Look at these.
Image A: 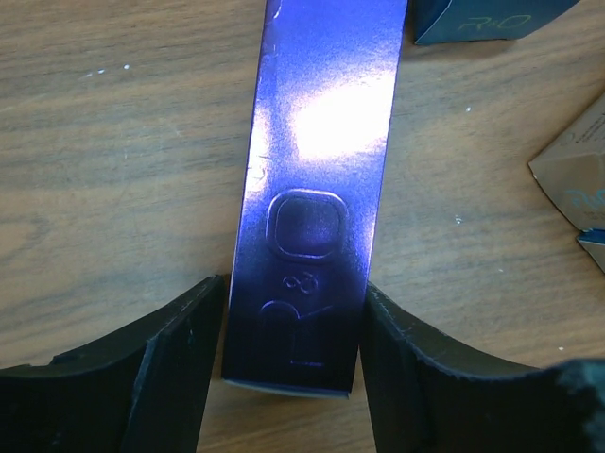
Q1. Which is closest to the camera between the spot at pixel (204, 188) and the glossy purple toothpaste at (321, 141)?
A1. The glossy purple toothpaste at (321, 141)

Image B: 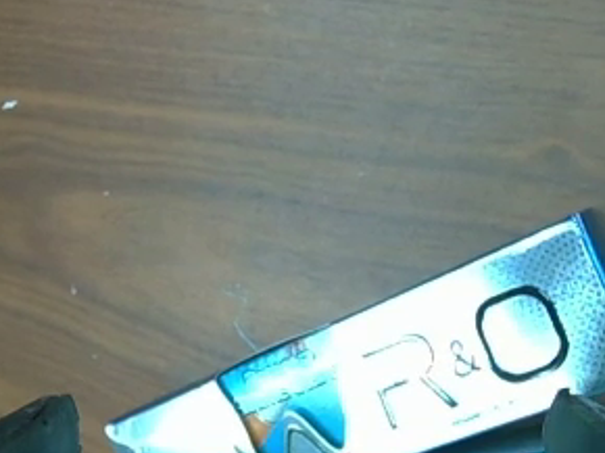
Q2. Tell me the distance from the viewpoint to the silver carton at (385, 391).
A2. ~0.248 m

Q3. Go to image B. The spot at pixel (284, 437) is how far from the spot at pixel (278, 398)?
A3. ~0.013 m

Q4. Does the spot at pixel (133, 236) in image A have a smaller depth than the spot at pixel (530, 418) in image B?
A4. Yes

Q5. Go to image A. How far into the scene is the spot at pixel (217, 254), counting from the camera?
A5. ~0.152 m

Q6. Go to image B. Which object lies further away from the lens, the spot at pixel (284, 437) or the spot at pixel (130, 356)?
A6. The spot at pixel (130, 356)

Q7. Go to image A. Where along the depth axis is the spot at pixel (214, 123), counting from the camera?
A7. ~0.147 m

